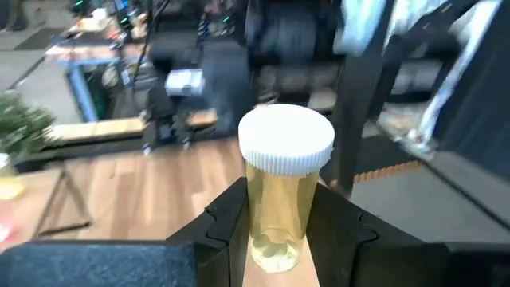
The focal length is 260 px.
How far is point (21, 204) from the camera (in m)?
0.363
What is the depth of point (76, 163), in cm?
65.7
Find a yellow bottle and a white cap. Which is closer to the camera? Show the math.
Yellow bottle: pixel (13, 192), depth ≈ 37.4 cm
White cap: pixel (285, 131), depth ≈ 7.4 cm
Comparison: 7.4 < 37.4
Answer: white cap
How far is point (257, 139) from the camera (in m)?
0.070
